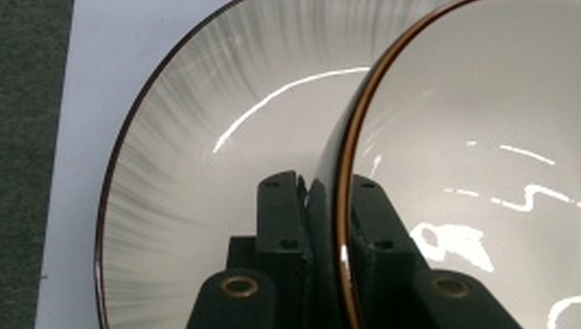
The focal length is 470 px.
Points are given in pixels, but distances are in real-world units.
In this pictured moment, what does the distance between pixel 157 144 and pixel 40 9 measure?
33.44 inches

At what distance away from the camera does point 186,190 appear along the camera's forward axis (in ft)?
0.45

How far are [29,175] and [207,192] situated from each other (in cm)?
68.2

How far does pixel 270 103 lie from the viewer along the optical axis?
156mm

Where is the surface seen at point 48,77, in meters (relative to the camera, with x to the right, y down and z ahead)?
(-0.405, -0.146, 0.777)

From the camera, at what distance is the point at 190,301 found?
0.13 meters

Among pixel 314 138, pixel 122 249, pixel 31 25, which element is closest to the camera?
pixel 122 249

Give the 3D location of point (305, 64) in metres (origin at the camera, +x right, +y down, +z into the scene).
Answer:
(0.005, -0.033, 0.161)

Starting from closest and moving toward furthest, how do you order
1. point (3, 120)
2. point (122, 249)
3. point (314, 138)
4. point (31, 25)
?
point (122, 249)
point (314, 138)
point (3, 120)
point (31, 25)

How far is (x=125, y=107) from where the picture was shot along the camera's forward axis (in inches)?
6.05

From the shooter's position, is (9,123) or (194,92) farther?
(9,123)

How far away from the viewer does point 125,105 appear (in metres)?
0.15

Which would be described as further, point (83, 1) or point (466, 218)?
point (83, 1)

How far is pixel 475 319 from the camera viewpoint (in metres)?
0.06

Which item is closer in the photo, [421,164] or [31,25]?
[421,164]

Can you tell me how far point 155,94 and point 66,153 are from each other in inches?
1.63

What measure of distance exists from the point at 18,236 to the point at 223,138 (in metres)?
0.66

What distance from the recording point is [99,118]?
5.91 inches

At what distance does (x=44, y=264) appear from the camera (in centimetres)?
12.9

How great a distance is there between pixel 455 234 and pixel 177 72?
0.299 feet

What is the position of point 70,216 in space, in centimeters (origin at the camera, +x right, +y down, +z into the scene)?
(-6.5, 1.6, 13.6)

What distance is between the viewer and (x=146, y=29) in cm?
16.7

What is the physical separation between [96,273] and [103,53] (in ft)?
0.28
